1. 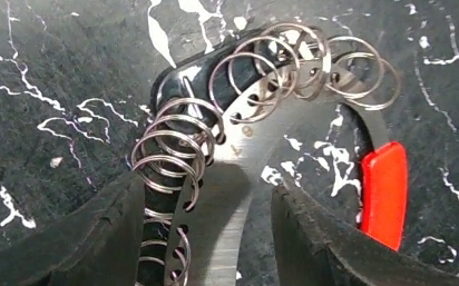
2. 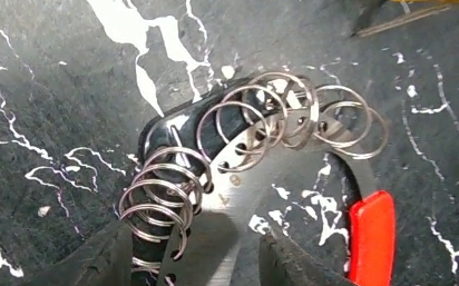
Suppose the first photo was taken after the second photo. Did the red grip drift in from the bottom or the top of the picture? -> the bottom
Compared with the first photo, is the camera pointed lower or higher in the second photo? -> higher
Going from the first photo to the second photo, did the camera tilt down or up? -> up
